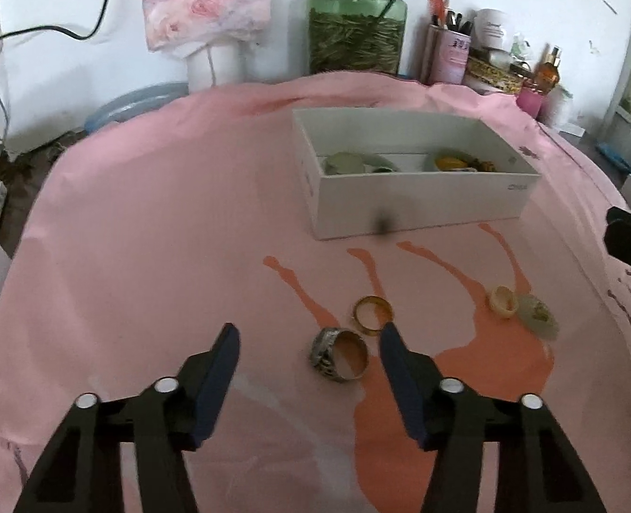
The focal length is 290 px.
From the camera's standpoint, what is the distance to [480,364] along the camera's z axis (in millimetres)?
131

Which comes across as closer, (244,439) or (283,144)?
(244,439)

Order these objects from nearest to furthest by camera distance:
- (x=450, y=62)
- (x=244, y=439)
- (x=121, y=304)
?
(x=244, y=439), (x=121, y=304), (x=450, y=62)

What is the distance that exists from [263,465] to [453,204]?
0.610 feet

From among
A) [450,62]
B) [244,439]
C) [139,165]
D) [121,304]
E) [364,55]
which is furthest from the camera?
[450,62]

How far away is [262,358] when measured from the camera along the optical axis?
0.429ft

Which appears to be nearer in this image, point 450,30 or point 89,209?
point 89,209

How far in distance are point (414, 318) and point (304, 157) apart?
0.386 ft

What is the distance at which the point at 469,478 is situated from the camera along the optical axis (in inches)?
1.57

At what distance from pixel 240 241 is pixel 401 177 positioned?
0.102 metres

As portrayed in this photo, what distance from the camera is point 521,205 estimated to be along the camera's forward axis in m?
0.198

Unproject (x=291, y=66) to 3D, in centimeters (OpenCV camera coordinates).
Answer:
(-3.3, -26.9, 34.8)

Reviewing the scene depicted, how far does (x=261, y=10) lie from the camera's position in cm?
20.4

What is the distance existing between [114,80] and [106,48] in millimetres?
54

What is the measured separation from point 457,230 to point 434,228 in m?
0.020

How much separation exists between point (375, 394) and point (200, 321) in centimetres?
9.4

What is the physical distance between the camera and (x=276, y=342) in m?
0.137

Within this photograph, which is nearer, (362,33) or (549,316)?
(549,316)

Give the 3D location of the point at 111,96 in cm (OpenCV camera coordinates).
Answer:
(-29.8, -23.4, 29.8)

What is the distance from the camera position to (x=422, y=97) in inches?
13.21

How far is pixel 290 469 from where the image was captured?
0.319 feet

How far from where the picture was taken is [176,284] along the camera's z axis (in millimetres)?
152

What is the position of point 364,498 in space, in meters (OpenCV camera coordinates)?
(0.021, 0.100, 0.088)
